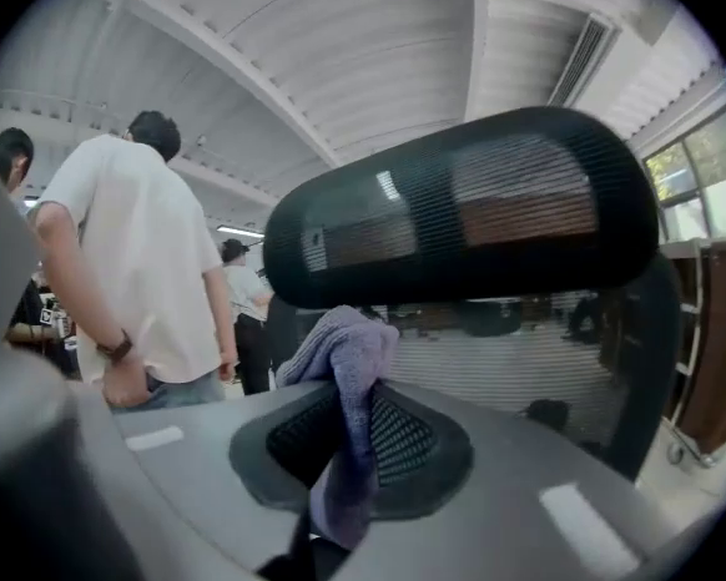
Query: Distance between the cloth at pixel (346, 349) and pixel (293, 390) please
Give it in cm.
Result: around 3.2 centimeters
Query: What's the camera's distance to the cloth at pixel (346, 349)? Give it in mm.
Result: around 92 millimeters
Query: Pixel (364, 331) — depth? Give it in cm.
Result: around 9.5 centimeters
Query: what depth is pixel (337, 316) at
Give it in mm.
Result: around 101 millimeters
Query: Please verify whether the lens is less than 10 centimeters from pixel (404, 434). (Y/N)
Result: Y
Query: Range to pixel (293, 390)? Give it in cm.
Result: around 8.0 centimeters
